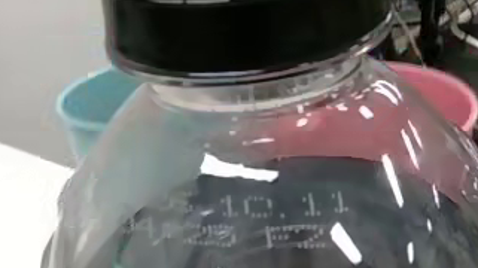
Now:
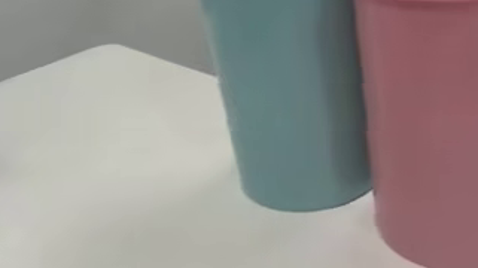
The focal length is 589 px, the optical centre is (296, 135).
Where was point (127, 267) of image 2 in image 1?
out of view
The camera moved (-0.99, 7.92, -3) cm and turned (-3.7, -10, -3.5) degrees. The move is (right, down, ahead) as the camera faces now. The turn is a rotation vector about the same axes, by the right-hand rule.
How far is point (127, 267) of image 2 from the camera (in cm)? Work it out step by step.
Match in image 1: out of view, so can't triangulate
Depth by eye ≈ 50.8 cm
